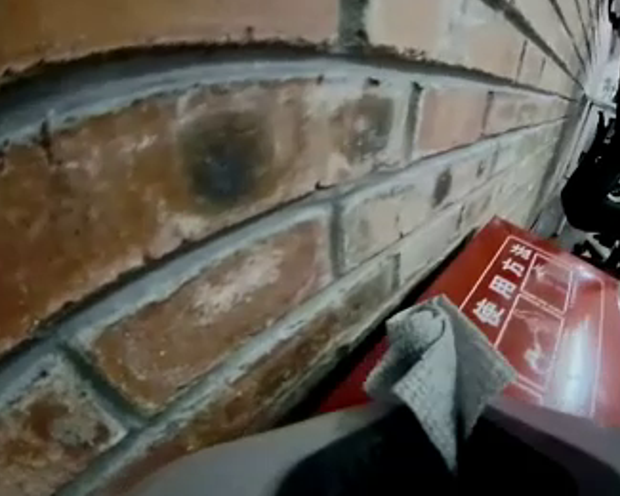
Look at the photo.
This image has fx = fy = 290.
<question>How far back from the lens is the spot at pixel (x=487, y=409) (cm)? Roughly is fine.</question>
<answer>About 7 centimeters</answer>
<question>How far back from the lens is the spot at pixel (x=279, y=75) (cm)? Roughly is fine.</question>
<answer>About 10 centimeters</answer>
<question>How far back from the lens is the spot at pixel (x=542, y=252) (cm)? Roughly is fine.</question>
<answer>About 25 centimeters</answer>
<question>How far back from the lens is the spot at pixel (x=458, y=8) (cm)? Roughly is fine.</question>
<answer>About 13 centimeters</answer>
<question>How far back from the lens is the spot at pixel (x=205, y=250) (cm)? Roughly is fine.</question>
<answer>About 11 centimeters</answer>
